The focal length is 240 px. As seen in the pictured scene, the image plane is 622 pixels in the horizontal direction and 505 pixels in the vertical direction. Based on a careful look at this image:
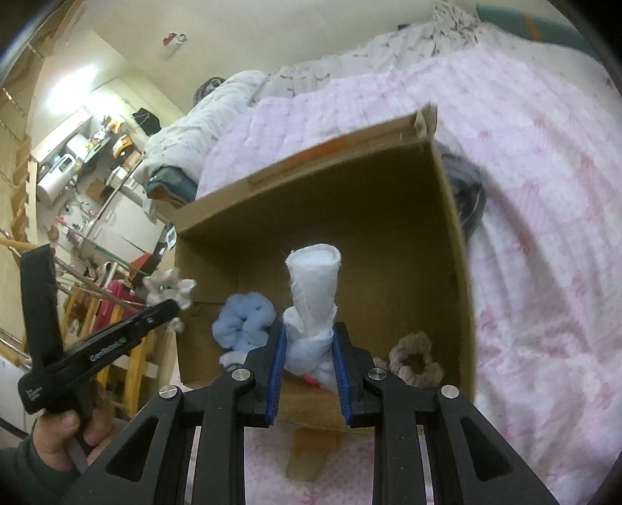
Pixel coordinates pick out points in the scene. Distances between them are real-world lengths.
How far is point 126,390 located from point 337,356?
5.573ft

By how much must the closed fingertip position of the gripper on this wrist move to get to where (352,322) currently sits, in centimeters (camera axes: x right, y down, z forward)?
(4.2, 1.7, 10.7)

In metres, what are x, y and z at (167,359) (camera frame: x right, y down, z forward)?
(-0.898, 0.574, 1.251)

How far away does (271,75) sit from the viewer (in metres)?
0.837

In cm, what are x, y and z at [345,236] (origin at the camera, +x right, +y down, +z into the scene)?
(3.9, -3.6, 25.4)

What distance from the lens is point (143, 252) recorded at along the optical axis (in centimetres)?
217.7

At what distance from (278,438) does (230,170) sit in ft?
1.894

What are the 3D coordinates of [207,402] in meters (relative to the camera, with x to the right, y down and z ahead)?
(-0.032, 0.042, 0.062)

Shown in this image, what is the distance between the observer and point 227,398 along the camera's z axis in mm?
65

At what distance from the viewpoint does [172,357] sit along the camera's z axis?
1241 mm

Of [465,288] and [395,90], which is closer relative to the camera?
[465,288]

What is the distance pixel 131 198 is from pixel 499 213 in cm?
301.9

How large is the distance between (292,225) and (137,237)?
2661mm

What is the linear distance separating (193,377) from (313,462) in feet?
0.540

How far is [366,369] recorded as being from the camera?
0.082 meters

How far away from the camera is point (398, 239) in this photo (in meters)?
0.223

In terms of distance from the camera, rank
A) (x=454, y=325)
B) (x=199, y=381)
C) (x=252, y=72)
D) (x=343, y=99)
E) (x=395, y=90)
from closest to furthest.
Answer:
(x=454, y=325) → (x=199, y=381) → (x=395, y=90) → (x=343, y=99) → (x=252, y=72)

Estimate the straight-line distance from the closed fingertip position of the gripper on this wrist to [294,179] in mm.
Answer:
112

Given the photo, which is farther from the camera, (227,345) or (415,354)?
(227,345)

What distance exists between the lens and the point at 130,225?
2.059 meters

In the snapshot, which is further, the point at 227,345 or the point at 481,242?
the point at 227,345

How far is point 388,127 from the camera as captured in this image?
264mm

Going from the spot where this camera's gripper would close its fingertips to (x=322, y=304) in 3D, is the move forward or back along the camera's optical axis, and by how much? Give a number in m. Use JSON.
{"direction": "back", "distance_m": 0.022}

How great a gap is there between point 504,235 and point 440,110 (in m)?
0.298

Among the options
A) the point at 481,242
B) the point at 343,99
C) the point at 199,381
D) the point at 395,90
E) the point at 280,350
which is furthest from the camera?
the point at 343,99

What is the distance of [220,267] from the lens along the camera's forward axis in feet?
1.011

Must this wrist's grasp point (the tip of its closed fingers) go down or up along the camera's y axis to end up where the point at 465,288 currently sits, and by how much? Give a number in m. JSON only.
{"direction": "up", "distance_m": 0.027}
